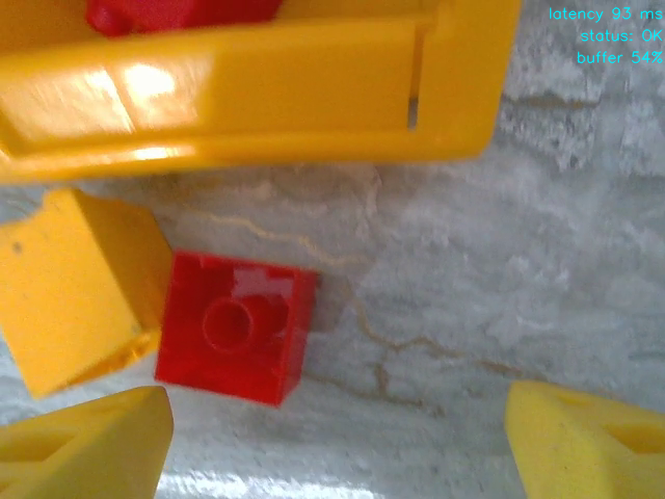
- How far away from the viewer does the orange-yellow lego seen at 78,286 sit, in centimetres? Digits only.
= 9.2
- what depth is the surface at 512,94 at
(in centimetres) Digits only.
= 11.0
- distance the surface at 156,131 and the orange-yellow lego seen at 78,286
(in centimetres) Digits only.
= 4.0
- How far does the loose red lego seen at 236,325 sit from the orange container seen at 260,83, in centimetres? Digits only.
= 5.7
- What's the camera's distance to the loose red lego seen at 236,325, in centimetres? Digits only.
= 10.1
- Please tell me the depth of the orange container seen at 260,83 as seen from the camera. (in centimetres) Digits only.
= 7.7
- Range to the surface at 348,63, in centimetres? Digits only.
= 7.4
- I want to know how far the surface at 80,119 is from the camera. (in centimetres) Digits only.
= 8.4
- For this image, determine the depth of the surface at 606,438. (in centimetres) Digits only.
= 6.4
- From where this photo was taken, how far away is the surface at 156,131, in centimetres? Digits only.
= 8.5
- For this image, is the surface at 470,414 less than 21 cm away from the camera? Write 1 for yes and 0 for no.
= 1
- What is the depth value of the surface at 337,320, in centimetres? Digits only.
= 11.3
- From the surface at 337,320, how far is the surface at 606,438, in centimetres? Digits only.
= 6.6
